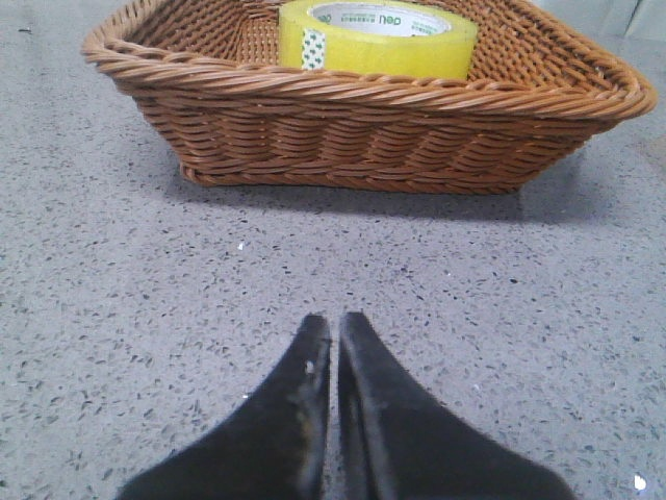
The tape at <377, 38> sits 25.4 cm from the camera.
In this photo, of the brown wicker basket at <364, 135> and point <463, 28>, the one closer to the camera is the brown wicker basket at <364, 135>.
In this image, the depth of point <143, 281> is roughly 19.5 cm.
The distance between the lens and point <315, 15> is 30.7 cm.
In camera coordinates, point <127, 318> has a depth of 17.9 cm.
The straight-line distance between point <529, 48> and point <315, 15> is 13.3 cm.
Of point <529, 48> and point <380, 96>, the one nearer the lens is point <380, 96>.
